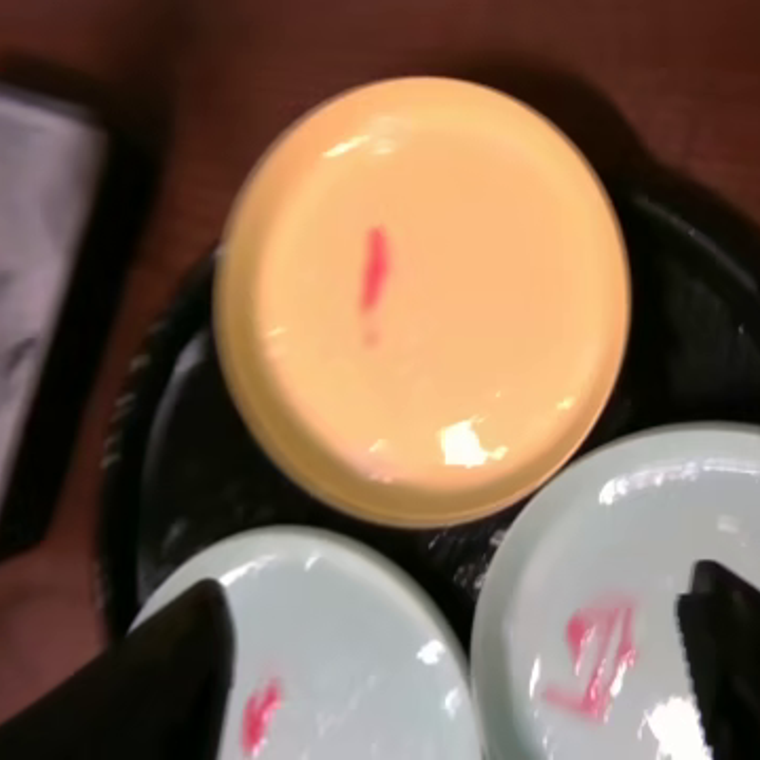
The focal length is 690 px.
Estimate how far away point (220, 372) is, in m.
0.35
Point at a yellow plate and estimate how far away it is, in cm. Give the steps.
Position in the image: (425, 271)
Endpoints: (421, 79), (421, 526)
Size in pixels = 526 - 79 = 447 px
Real size ≈ 18.5 cm
Depth = focal length · real size / size in pixels = 690 · 18.5 / 447 = 28.6 cm
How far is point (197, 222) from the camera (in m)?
0.37
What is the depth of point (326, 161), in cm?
30.3
